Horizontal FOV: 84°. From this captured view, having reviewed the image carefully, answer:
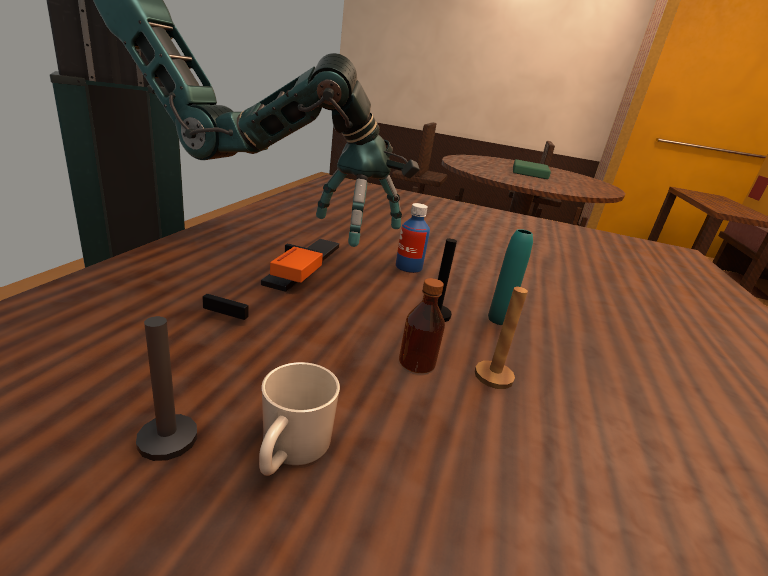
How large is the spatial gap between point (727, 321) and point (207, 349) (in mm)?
1029

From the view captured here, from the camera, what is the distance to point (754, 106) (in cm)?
377.2

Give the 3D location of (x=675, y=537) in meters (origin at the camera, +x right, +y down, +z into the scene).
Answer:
(0.283, 0.243, 0.417)

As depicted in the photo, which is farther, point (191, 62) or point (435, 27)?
point (435, 27)

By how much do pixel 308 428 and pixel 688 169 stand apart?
4.897 meters

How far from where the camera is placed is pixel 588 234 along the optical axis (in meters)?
1.408

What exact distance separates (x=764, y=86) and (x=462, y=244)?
4327mm

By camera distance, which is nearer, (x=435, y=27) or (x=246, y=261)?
(x=246, y=261)

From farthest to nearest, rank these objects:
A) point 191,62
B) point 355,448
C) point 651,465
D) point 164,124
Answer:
point 164,124, point 191,62, point 651,465, point 355,448

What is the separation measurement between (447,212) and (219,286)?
865mm

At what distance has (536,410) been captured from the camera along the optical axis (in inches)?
22.06

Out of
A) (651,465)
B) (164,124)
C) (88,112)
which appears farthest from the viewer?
(164,124)

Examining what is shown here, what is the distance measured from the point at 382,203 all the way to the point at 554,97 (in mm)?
3813

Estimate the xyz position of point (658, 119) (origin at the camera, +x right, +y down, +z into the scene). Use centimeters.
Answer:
(256.1, -157.2, 399.8)

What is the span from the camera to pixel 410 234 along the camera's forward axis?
0.873m

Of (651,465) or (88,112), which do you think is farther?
(88,112)

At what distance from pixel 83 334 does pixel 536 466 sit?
59.2cm

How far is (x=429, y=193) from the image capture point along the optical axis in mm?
5062

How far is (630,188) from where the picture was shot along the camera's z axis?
4.280 meters

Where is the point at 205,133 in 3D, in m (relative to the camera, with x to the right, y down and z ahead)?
(-0.305, -0.264, 0.731)

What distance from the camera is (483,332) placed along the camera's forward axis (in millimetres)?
726

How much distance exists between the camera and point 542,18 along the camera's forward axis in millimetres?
4130

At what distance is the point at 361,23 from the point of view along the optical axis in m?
4.575
